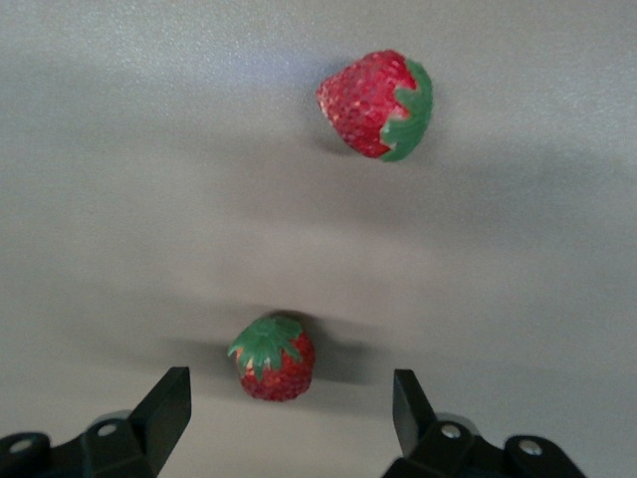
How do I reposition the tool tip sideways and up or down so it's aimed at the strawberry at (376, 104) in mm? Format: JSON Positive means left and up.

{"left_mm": -26, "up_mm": 104}

